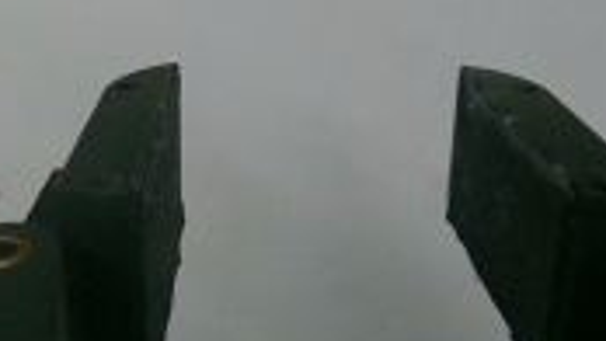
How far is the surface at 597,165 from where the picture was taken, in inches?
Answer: Close to 3.1 inches.
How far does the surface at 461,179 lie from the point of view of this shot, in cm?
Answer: 10.1 centimeters, roughly.
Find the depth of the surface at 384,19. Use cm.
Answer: The camera is 19.4 centimeters from the surface at 384,19.
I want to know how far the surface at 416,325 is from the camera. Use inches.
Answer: Maybe 6.1 inches.
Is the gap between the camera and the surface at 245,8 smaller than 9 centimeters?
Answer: no
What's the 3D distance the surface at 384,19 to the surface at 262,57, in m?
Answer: Roughly 0.034 meters in a straight line.
